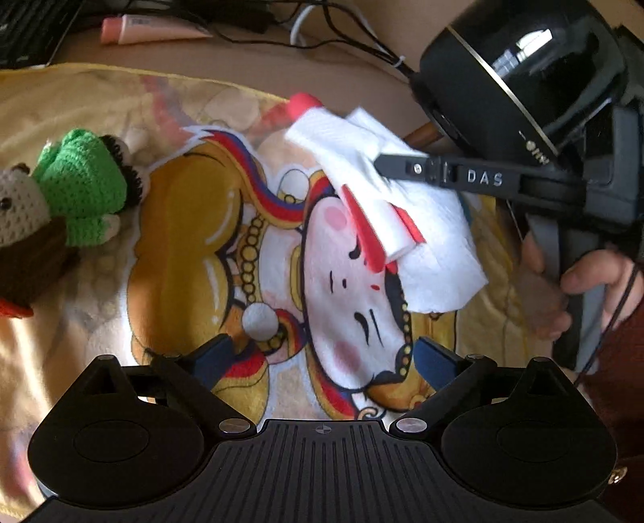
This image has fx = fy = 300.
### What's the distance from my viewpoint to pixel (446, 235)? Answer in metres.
0.184 m.

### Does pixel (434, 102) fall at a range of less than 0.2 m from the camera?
No.

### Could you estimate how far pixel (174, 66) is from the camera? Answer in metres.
0.202 m.

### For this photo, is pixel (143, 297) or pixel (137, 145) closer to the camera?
Pixel (143, 297).

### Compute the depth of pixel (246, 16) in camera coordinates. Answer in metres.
0.259 m.

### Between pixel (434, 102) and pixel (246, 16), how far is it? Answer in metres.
0.243 m.

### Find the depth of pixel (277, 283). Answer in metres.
0.179 m.

